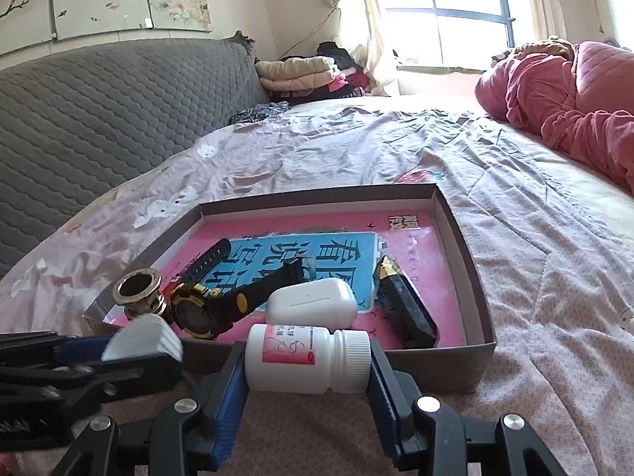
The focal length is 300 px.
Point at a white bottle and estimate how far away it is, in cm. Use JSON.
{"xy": [301, 360], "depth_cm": 10.2}
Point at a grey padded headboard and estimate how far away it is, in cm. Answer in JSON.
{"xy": [108, 104], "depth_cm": 70.7}
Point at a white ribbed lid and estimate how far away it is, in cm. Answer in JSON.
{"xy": [355, 379], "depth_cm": 10.1}
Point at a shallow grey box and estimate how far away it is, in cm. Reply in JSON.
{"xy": [441, 371], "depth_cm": 13.2}
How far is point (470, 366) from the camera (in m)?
0.127
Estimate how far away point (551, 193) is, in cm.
31.6
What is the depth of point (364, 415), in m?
0.142
